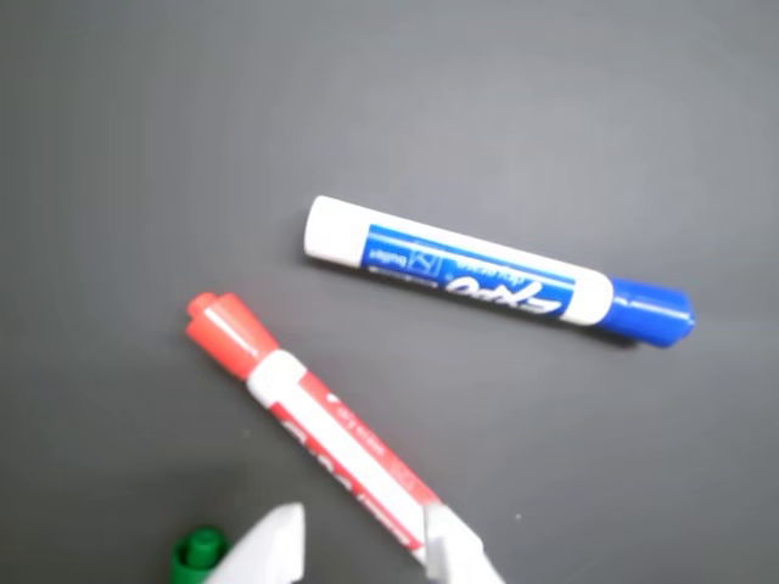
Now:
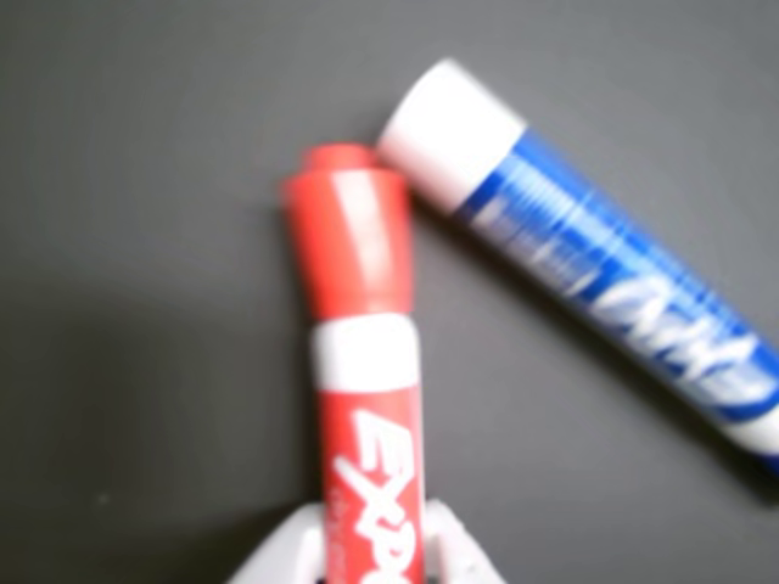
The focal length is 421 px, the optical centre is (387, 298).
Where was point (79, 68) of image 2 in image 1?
[168, 212]
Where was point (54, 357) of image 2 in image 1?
[202, 367]
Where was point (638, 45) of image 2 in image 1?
[479, 91]
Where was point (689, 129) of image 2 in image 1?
[526, 134]
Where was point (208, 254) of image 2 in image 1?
[264, 292]
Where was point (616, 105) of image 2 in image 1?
[473, 135]
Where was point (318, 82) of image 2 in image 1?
[294, 180]
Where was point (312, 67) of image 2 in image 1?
[289, 172]
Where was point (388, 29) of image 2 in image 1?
[325, 136]
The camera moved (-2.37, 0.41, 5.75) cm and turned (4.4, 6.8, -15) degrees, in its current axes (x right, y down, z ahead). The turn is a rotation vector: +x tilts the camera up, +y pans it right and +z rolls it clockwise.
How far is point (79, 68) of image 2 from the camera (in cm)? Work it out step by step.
In image 1: (168, 212)
Lens distortion: small
Without the rotation = (168, 212) rotated by (-4.4, -6.8, 15) degrees = (133, 177)
Shift in y = 177 - 68 = 109 px
Pixels from centre = 177 - 298 = -121 px
Depth = (focal length * move down - pixels from centre * move ahead) / shift = (421 * 0.41 - (-121) * 5.75) / 109 = (172.61 - (-695.75)) / 109 = 868.36 / 109 = 8.0 cm
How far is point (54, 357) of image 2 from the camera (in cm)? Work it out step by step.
In image 1: (202, 367)
Lens distortion: small
Without the rotation = (202, 367) rotated by (-4.4, -6.8, 15) degrees = (119, 345)
Shift in x = 119 - 54 = 65 px
Pixels from centre = 119 - 387 = -268 px
Depth = (focal length * move right - pixels from centre * move ahead) / shift = (421 * (-2.37) - (-268) * 5.75) / 65 = (-997.77 - (-1541)) / 65 = 543.23 / 65 = 8.4 cm
